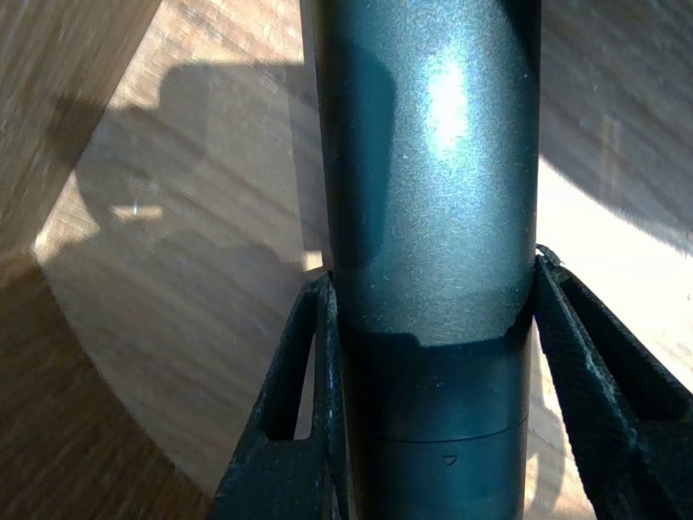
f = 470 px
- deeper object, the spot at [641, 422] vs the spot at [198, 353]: the spot at [198, 353]
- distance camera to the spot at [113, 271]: 12.7 cm
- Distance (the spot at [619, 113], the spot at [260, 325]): 11.1 cm
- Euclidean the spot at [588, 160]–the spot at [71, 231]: 13.8 cm
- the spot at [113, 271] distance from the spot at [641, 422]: 12.4 cm
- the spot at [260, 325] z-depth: 13.2 cm
